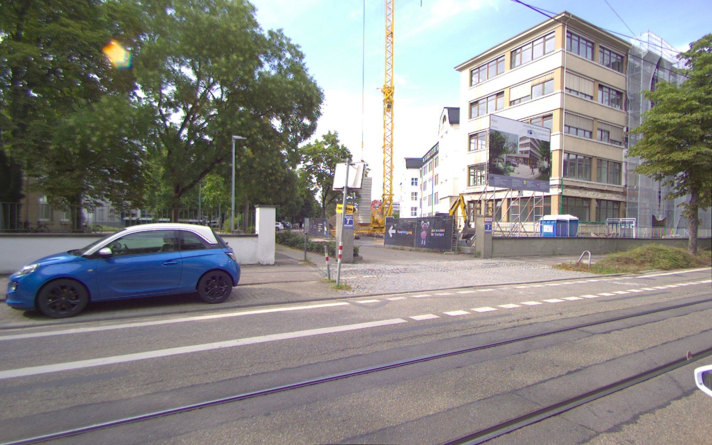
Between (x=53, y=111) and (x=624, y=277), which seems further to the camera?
(x=53, y=111)

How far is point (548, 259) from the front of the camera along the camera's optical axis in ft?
55.1

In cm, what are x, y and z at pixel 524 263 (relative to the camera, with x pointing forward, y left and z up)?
(1496, -681, -149)

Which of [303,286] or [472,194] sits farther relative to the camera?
[472,194]

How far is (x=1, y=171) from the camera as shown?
17.2m

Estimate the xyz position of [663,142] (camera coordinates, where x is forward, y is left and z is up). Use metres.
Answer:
(18.54, -15.47, 4.05)

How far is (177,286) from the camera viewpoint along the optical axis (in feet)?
22.0

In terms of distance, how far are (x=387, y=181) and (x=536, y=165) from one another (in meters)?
22.9

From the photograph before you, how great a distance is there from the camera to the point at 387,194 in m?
42.1

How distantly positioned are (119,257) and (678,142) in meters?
27.6

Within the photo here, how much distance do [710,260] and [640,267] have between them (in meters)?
7.42

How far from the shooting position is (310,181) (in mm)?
42110

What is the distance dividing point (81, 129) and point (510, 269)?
55.5 feet

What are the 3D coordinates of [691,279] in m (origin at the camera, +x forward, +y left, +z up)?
(11.32, -10.31, -1.61)

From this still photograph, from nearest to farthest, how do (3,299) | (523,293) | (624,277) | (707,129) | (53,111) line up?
1. (3,299)
2. (523,293)
3. (624,277)
4. (53,111)
5. (707,129)

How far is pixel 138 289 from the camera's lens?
6382 millimetres

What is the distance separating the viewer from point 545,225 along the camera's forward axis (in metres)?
22.5

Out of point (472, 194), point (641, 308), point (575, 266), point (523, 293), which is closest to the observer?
point (641, 308)

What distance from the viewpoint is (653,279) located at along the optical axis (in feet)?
37.3

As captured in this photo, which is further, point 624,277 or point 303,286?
point 624,277

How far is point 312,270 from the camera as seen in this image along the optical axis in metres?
10.9

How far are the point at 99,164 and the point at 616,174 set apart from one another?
4769 centimetres

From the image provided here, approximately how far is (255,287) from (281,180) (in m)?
12.4
